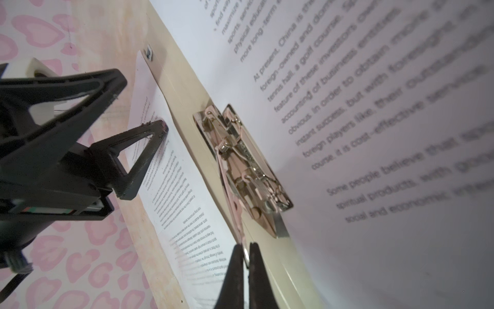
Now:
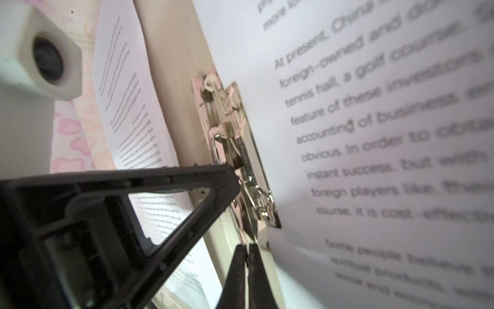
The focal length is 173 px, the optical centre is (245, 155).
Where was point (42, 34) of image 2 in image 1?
moved
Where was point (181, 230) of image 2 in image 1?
moved
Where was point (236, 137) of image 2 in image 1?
moved
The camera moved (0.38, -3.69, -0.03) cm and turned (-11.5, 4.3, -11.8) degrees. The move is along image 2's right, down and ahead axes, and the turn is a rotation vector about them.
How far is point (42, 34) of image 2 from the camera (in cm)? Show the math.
In image 1: it moved, so can't triangulate
Depth by eye ~ 8.0 cm
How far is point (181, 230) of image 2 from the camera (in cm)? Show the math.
In image 1: it moved, so can't triangulate
Depth by eye ~ 7.7 cm
